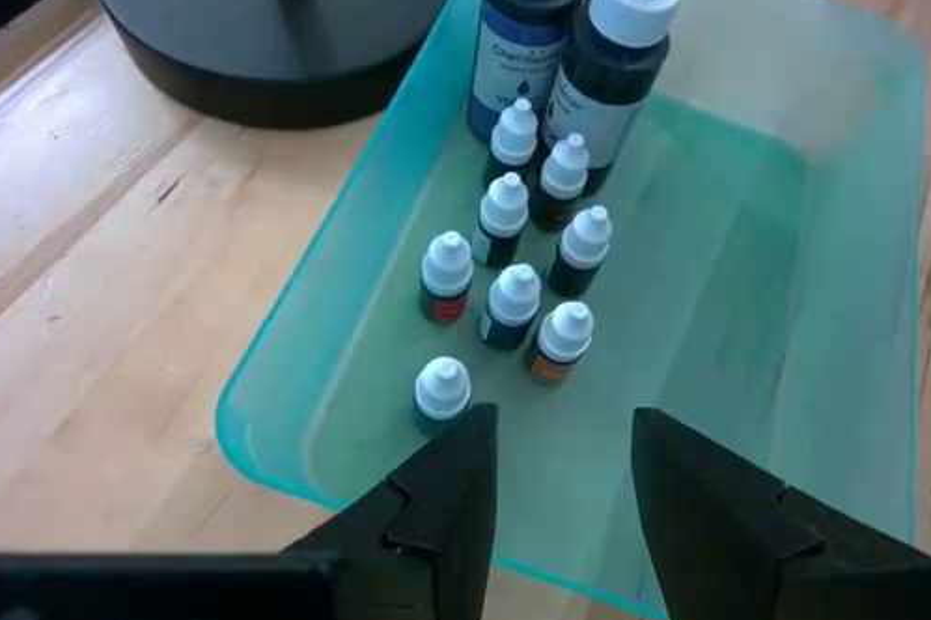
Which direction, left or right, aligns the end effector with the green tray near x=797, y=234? right
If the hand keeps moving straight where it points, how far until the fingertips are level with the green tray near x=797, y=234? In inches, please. 7.5
